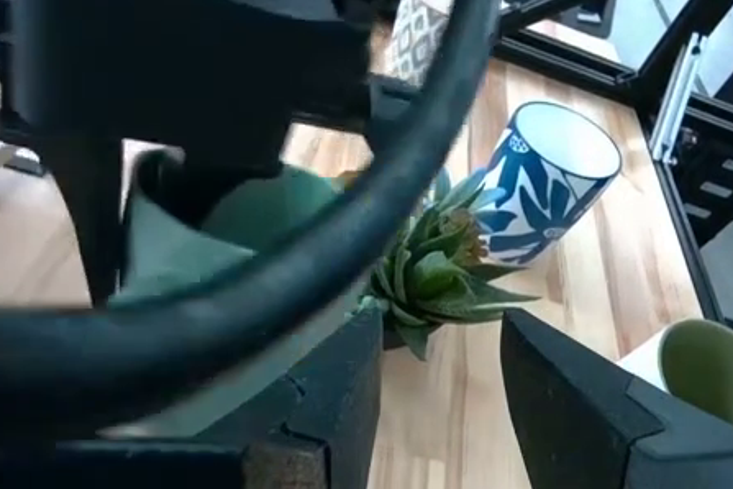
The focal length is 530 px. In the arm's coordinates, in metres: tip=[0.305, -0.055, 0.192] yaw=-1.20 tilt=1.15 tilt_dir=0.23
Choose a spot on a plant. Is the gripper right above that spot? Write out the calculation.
Plant: at (432, 291)
Where the gripper would land: below the image
Offset right in the image ≈ 0.039 m
Offset up in the image ≈ 0.107 m
Image right, in the arm's axes = (cos(yaw), sin(yaw)) = (cos(-1.20), sin(-1.20)) = (0.362, -0.932)
Image up, in the arm's axes = (-sin(yaw), cos(yaw)) = (0.932, 0.362)
Move = offset right · image right + offset up · image up = 0.039 · (0.362, -0.932) + 0.107 · (0.932, 0.362) = (0.114, 0.002) m
Target = tip + move = (0.305, -0.055) + (0.114, 0.002) = (0.419, -0.053) m
Length of the move = √(0.114² + 0.002²) = 0.114 m
Lined up (within 0.02 m)? 0.114 ≥ 0.02, so no
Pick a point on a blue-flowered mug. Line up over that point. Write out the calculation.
Blue-flowered mug: at (555, 163)
Where the gripper would land: below the image
Offset right in the image ≈ 0.127 m
Offset up in the image ≈ 0.226 m
Image right, in the arm's axes = (cos(yaw), sin(yaw)) = (cos(-1.20), sin(-1.20)) = (0.362, -0.932)
Image up, in the arm's axes = (-sin(yaw), cos(yaw)) = (0.932, 0.362)
Move = offset right · image right + offset up · image up = 0.127 · (0.362, -0.932) + 0.226 · (0.932, 0.362) = (0.257, -0.037) m
Target = tip + move = (0.305, -0.055) + (0.257, -0.037) = (0.562, -0.092) m
Length of the move = √(0.257² + (-0.037)²) = 0.260 m
Already lined up (within 0.02 m)? 0.260 ≥ 0.02, so no
